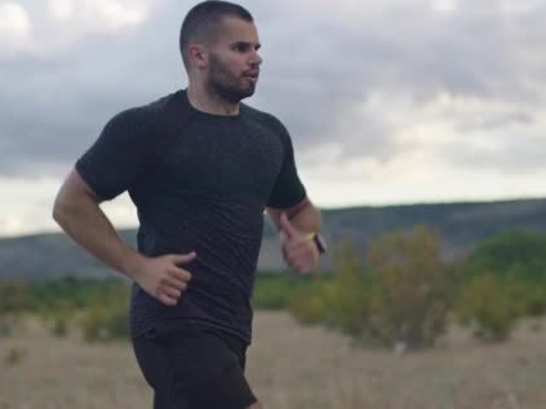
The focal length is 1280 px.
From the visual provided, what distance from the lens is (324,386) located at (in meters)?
11.8

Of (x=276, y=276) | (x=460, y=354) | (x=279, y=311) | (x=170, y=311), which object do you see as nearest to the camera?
(x=170, y=311)

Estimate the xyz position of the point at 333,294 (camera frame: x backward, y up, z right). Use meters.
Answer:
(-20.47, -1.44, 0.96)

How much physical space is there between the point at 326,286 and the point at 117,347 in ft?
15.4

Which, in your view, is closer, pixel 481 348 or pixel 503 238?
pixel 481 348

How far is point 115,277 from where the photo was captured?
64562 millimetres

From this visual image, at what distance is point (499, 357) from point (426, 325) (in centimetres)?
257

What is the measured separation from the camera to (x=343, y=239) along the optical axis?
19.1 m

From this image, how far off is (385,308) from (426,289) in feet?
2.10

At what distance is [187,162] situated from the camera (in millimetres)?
3600

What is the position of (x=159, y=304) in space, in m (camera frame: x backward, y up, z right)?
(-3.56, -0.28, -0.32)

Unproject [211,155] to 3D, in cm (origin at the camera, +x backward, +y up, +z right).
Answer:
(-362, 14, -17)

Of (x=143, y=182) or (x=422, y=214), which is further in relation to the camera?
(x=422, y=214)

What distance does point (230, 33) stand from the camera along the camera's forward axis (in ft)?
12.0

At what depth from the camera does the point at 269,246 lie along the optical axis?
230 ft

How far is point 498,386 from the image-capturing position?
10.7 m

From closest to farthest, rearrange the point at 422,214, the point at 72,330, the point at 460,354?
the point at 460,354
the point at 72,330
the point at 422,214

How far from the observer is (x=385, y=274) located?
700 inches

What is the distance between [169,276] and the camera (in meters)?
3.45

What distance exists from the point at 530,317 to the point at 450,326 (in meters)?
2.83

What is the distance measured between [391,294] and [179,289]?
1431 cm

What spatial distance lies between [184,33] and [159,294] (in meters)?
0.79

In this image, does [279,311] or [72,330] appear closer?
[72,330]
